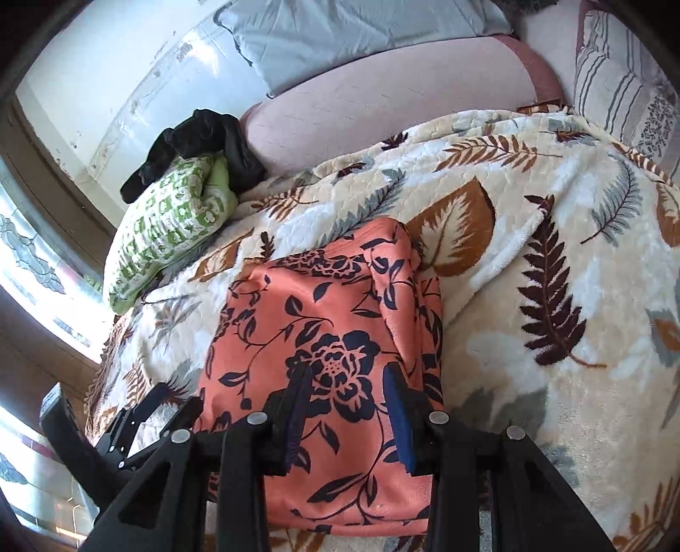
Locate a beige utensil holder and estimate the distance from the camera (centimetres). This photo doesn't show any beige utensil holder.
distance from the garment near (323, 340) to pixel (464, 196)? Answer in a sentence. Between the garment near (323, 340) and pixel (464, 196), the distance is 24.9 cm.
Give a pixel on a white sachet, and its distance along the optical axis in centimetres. I don't see the white sachet anywhere in the frame.
